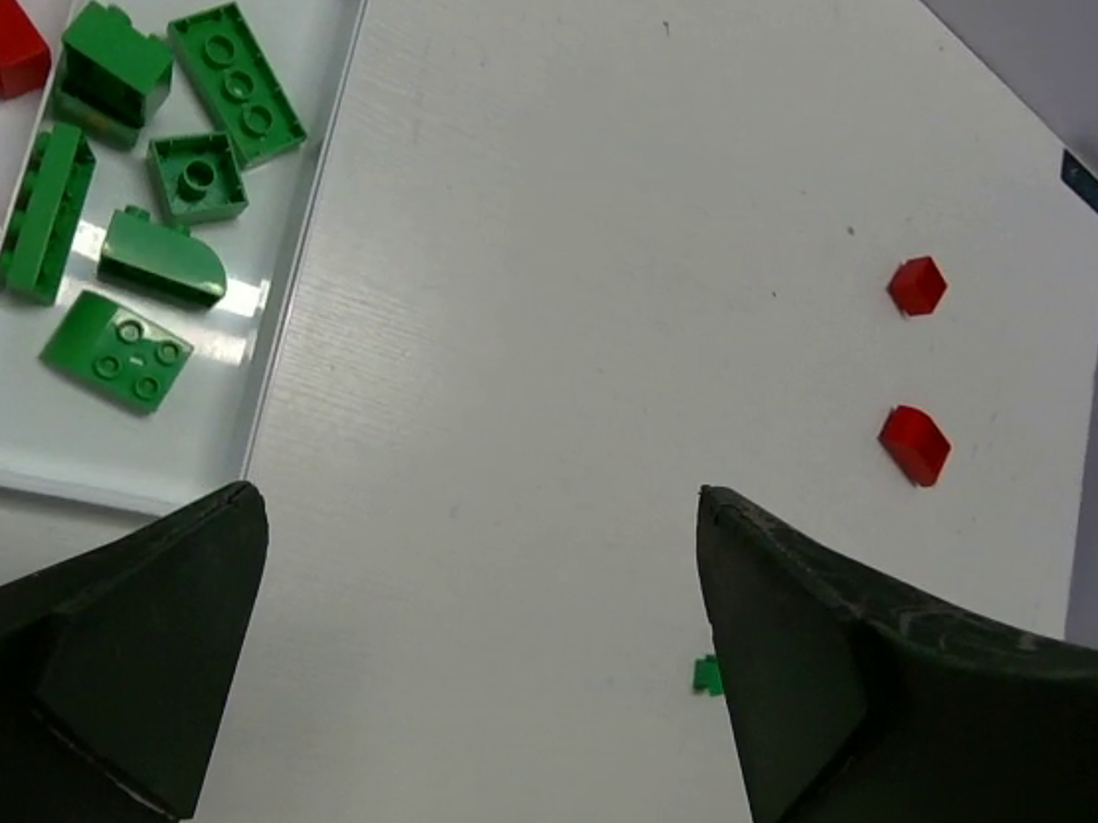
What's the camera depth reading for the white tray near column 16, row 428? 30 centimetres or so.
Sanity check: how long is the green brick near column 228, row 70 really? Estimated 7 centimetres.
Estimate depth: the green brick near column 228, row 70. That's 34 centimetres.
